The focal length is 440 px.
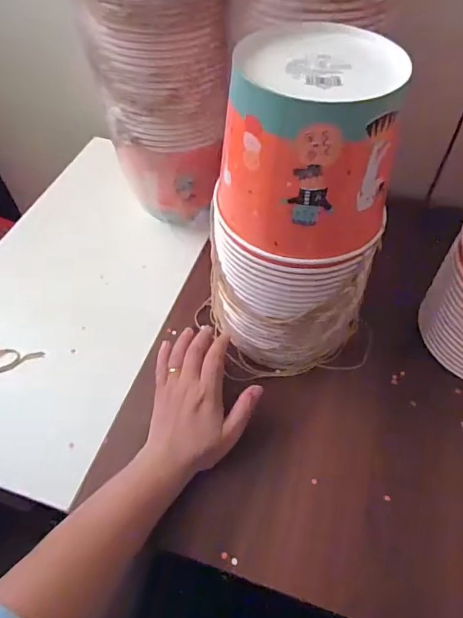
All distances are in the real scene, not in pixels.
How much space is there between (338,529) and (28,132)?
108.1 cm

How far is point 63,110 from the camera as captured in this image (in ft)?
3.625

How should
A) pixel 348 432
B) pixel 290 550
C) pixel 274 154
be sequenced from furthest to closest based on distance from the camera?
pixel 348 432 > pixel 290 550 > pixel 274 154

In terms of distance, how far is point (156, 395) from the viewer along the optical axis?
45.7cm

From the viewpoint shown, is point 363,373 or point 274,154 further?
point 363,373

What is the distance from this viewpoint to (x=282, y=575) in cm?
39.0

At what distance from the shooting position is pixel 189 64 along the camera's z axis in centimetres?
49.3

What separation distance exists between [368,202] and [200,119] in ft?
0.915

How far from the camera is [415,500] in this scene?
1.414 feet

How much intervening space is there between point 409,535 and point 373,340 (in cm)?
21.6

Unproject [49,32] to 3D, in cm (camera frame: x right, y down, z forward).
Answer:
(-42.2, -64.0, 102.6)

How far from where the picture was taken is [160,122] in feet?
1.745

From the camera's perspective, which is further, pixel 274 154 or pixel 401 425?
pixel 401 425

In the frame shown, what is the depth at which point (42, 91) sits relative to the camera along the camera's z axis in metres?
1.051

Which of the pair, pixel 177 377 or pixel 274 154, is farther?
pixel 177 377

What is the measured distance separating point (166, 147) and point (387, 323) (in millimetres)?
358

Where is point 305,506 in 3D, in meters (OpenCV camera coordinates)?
(0.072, 0.194, 0.431)

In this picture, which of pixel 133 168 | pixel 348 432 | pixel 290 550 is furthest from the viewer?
pixel 133 168

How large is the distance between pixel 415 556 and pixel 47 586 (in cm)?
31.5

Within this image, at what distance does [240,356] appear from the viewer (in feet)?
1.698

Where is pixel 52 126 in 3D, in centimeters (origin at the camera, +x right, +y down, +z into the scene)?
(-44.4, -45.1, 110.0)

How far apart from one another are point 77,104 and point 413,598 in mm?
1202

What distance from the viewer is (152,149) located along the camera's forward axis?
0.555 meters
